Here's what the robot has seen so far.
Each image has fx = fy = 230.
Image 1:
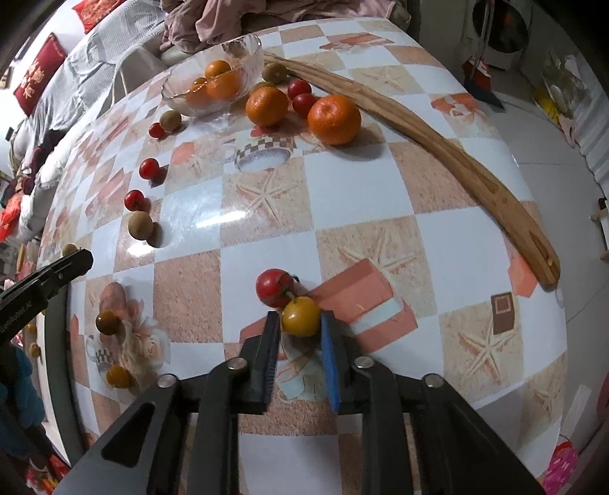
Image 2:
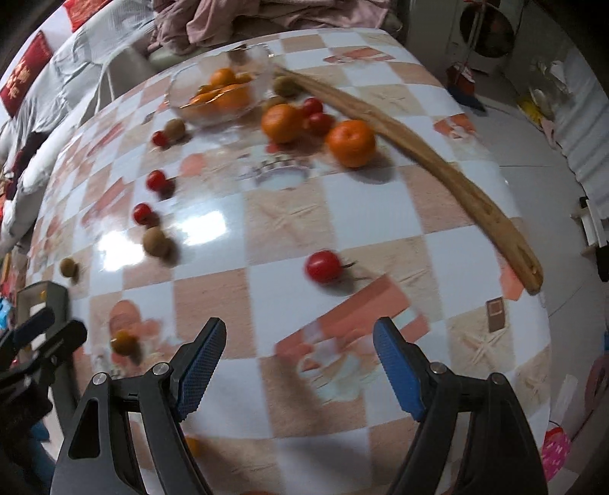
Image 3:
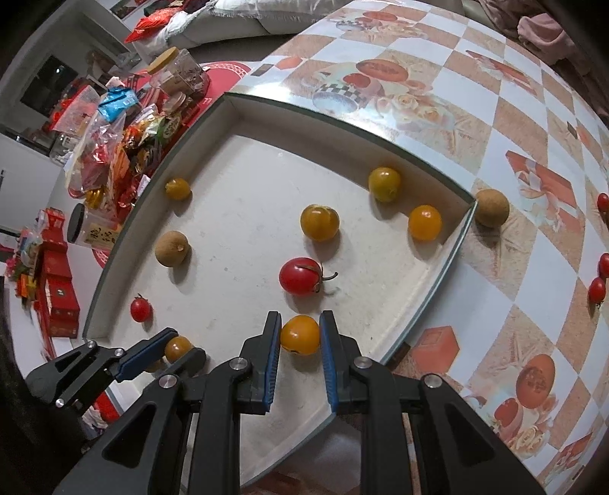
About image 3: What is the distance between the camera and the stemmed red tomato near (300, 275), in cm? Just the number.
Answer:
12.5
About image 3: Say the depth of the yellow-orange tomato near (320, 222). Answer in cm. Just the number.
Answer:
12.8
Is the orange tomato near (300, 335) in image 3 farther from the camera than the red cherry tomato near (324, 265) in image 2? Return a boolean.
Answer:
false
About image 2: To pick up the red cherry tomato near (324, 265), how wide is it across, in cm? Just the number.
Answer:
2.4
